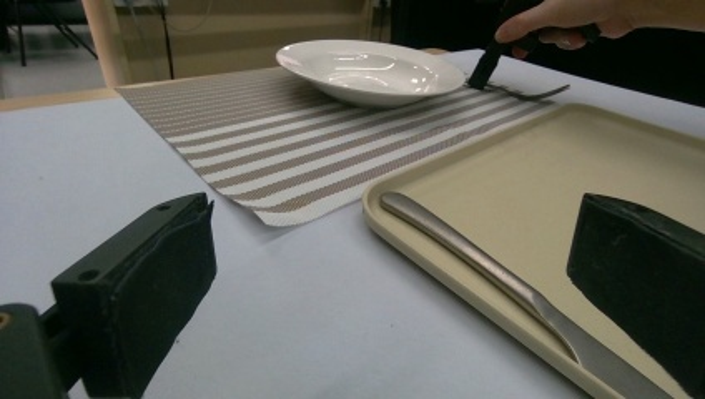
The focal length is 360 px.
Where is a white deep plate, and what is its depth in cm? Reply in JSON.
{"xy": [378, 75], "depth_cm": 46.6}
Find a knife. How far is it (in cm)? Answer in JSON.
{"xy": [591, 353], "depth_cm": 15.3}
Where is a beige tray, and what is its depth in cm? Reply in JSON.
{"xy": [502, 187], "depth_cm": 27.2}
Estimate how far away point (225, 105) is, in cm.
35.8
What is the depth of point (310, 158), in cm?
28.5
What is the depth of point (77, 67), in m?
2.42
